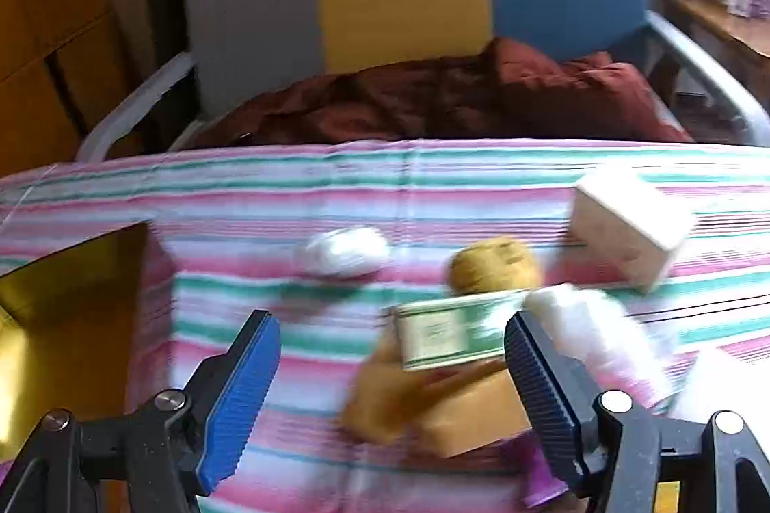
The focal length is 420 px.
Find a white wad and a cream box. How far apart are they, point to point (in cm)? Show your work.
White wad: pixel (343, 251), depth ≈ 30.2 cm
Cream box: pixel (630, 229), depth ≈ 27.9 cm
Offset in the image plane ≈ 21.4 cm
Depth offset = 30.2 - 27.9 = 2.3 cm
Total distance = √(offset in the image plane² + depth offset²) = √(21.4² + 2.3²) = 21.5 cm
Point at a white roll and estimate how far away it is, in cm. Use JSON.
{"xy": [596, 328], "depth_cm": 18.8}
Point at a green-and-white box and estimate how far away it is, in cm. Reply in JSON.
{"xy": [446, 332], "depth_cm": 18.8}
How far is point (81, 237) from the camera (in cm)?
40.9
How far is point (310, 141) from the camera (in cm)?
65.3
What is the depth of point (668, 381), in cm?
20.2
